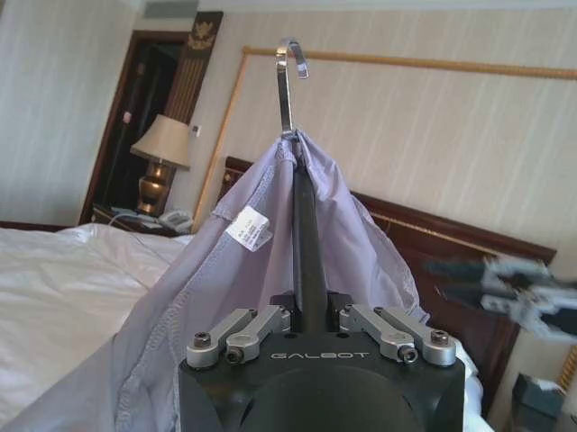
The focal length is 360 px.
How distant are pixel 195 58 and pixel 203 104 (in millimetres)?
424

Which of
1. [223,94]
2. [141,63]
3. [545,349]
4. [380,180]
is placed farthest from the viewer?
[141,63]

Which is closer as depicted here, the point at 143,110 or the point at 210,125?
the point at 210,125

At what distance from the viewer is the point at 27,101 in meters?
2.930

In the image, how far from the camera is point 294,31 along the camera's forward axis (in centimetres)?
241.5

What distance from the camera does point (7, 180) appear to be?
2.981 metres

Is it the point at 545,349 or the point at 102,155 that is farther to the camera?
the point at 102,155

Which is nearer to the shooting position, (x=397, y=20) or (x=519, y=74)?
(x=519, y=74)

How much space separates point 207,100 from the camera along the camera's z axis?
2.772 meters

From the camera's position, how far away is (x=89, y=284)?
1127mm

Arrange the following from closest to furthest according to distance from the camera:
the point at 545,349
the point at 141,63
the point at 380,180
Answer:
the point at 545,349 → the point at 380,180 → the point at 141,63

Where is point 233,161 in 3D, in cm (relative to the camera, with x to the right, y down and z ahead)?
(-39.6, -40.9, 245.7)

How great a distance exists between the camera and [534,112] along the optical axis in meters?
1.652

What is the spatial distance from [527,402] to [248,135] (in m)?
2.126

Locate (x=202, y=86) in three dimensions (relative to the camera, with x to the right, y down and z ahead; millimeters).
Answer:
(-709, -1068, 2818)

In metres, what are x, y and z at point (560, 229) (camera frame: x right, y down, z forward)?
(1.186, 0.042, 1.555)

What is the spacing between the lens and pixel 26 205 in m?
3.150

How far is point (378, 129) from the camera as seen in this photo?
2.034m

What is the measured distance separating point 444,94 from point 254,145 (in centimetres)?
123.7

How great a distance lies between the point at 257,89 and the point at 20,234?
171.5 centimetres

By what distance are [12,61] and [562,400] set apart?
3.997 meters

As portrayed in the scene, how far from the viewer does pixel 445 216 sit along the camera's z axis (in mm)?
1802

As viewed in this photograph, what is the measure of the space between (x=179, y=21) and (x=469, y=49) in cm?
240.4
